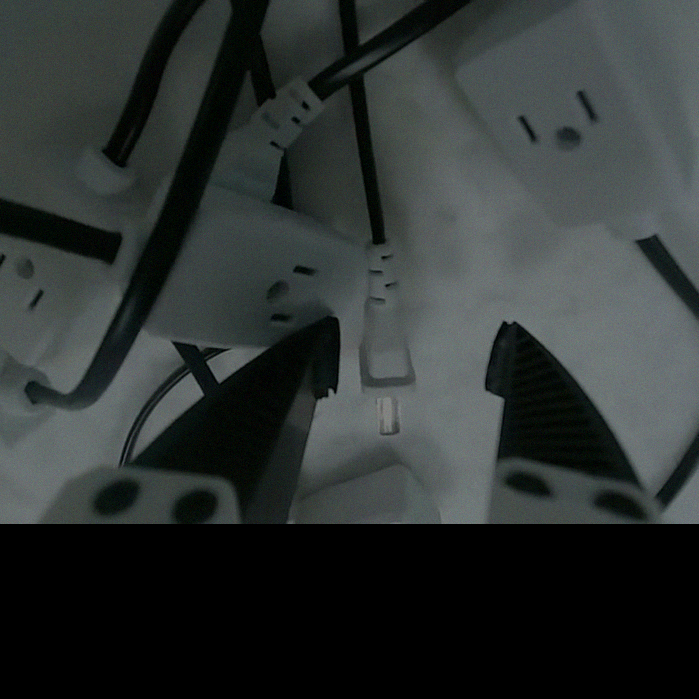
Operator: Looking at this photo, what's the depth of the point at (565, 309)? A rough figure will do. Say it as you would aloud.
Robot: One hundred forty-seven millimetres
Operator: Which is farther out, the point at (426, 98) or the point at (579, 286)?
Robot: The point at (579, 286)
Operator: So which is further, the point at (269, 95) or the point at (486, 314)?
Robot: The point at (486, 314)
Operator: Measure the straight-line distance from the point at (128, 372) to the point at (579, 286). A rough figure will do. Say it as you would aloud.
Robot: One hundred forty millimetres
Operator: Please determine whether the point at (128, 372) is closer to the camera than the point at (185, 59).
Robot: No
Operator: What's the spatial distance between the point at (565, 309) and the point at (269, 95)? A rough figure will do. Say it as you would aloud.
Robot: One hundred three millimetres
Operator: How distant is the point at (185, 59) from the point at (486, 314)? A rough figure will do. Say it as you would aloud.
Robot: One hundred six millimetres
